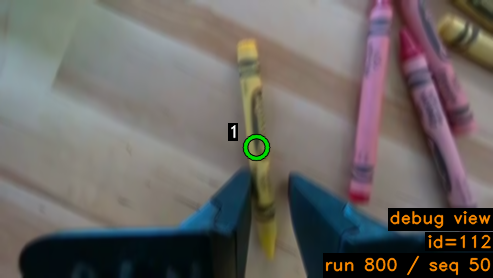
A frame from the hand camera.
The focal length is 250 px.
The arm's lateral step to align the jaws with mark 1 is 0.8 centimeters left.
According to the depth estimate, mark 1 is 10.6 centimeters from the camera.
